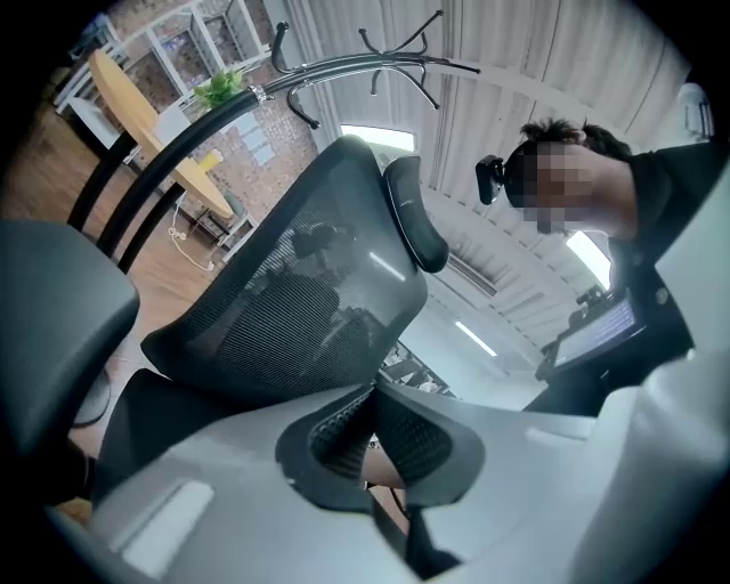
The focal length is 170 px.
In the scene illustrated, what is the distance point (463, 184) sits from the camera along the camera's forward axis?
1727mm

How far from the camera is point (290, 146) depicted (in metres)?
2.029

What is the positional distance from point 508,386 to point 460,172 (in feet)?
13.894

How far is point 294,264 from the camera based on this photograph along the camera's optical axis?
0.238 metres

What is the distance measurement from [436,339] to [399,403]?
13.691 ft

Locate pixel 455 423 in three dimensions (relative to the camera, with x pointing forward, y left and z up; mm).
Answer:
(57, -36, -54)

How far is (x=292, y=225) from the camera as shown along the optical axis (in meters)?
0.222

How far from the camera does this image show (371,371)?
43.0 cm

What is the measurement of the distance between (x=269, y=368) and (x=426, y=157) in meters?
2.595

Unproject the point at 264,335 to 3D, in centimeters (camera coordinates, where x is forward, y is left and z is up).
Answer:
(22.1, 15.1, -6.0)

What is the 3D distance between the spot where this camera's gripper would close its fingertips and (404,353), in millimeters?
4050

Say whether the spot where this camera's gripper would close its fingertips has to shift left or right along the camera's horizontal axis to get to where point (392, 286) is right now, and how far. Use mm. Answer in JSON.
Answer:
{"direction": "right", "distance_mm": 50}

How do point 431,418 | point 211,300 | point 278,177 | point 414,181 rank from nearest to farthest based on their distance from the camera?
point 431,418
point 211,300
point 414,181
point 278,177

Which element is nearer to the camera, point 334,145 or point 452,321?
point 334,145

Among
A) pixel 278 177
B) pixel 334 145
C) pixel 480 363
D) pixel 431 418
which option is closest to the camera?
pixel 431 418

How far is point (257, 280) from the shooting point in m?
0.201

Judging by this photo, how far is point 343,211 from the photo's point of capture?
11.04 inches

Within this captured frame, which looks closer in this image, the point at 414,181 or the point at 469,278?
the point at 414,181

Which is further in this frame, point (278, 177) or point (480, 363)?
point (480, 363)

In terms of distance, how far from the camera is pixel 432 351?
12.305 ft

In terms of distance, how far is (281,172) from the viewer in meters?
2.211

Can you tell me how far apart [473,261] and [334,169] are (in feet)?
9.328

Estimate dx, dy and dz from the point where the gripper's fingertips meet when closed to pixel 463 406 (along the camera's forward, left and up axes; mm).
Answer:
(-42, -37, -1)

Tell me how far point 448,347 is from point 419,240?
3.939m

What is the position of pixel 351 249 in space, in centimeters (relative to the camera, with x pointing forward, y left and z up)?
(31.2, 3.3, 8.3)

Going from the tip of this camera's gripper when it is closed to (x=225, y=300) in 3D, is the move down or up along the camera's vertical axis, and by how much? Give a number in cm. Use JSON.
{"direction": "up", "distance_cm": 4.5}

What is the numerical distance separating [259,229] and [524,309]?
10.899 feet
